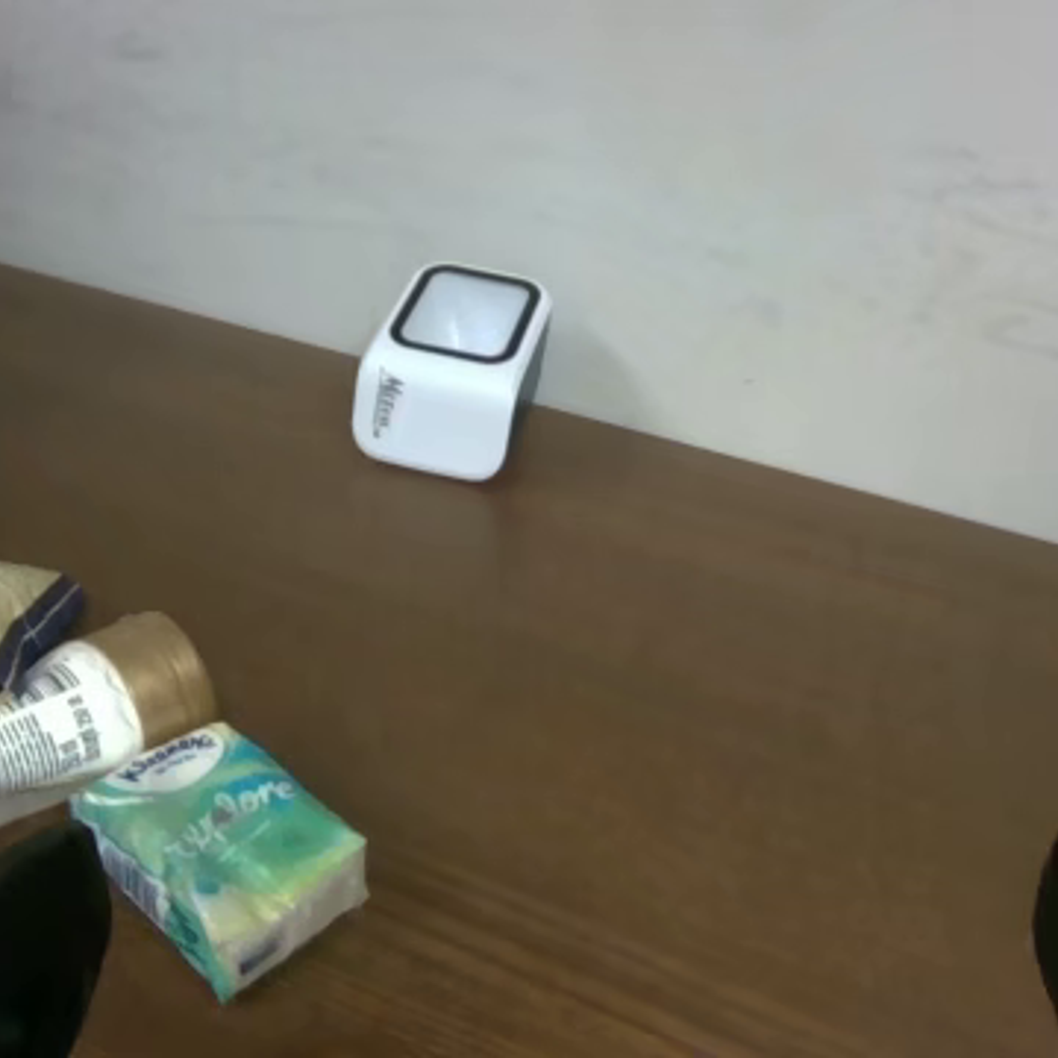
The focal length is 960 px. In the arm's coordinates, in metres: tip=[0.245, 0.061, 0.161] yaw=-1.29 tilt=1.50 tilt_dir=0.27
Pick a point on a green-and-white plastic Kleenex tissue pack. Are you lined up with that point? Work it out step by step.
Green-and-white plastic Kleenex tissue pack: pixel (233, 856)
Where the gripper would land if lowered straight down: below the picture
Error right in the picture ≈ -0.075 m
Error up in the picture ≈ 0.120 m
Picture right, in the arm's axes = (cos(yaw), sin(yaw)) = (cos(-1.29), sin(-1.29)) = (0.277, -0.961)
Picture up, in the arm's axes = (-sin(yaw), cos(yaw)) = (0.961, 0.277)
Move = error right × picture right + error up × picture up = -0.075 × (0.277, -0.961) + 0.120 × (0.961, 0.277) = (0.095, 0.105) m
Goal = tip + move = (0.245, 0.061) + (0.095, 0.105) = (0.340, 0.166) m
Length of the move = √(0.095² + 0.105²) = 0.142 m
Lined up (within 0.02 m)? 0.142 ≥ 0.02, so no
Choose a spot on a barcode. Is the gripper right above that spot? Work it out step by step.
Barcode: pixel (142, 880)
Where the gripper would land if lowered straight down: below the picture
Error right in the picture ≈ -0.098 m
Error up in the picture ≈ 0.115 m
Picture right, in the arm's axes = (cos(yaw), sin(yaw)) = (cos(-1.29), sin(-1.29)) = (0.277, -0.961)
Picture up, in the arm's axes = (-sin(yaw), cos(yaw)) = (0.961, 0.277)
Move = error right × picture right + error up × picture up = -0.098 × (0.277, -0.961) + 0.115 × (0.961, 0.277) = (0.083, 0.126) m
Goal = tip + move = (0.245, 0.061) + (0.083, 0.126) = (0.328, 0.187) m
Length of the move = √(0.083² + 0.126²) = 0.151 m
Lined up (within 0.02 m)? 0.151 ≥ 0.02, so no
